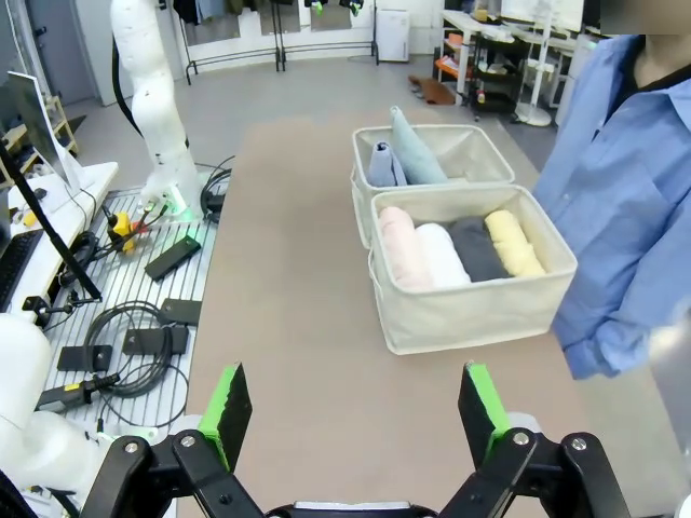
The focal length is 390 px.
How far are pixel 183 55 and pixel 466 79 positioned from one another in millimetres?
3036

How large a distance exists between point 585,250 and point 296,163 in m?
0.682

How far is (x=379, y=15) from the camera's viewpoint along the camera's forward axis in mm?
3411

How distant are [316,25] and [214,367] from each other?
418.3cm

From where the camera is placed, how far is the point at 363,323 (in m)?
0.625

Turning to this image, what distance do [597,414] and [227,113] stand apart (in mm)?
3347

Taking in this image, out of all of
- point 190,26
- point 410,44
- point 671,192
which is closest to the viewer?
point 671,192

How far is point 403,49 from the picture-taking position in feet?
12.163

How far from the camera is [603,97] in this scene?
20.43 inches

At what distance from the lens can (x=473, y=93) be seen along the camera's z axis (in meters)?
2.913

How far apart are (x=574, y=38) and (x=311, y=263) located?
131.85 inches

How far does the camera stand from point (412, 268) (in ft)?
1.881

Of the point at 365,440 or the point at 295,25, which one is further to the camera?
the point at 295,25

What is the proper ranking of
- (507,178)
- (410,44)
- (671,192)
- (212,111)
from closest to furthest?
1. (671,192)
2. (507,178)
3. (212,111)
4. (410,44)

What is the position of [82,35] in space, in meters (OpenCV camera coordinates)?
(-2.921, -2.586, 3.043)

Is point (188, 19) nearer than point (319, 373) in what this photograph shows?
No

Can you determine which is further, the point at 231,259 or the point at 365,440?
the point at 231,259

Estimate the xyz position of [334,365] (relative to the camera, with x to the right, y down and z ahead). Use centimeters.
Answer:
(-1.9, 14.6, 57.7)

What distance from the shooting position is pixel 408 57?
3873 mm

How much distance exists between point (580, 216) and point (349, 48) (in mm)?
4080

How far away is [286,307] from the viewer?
652 mm

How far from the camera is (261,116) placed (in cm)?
300.3

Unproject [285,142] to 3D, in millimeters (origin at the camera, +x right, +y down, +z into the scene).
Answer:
(-165, -340, 1014)
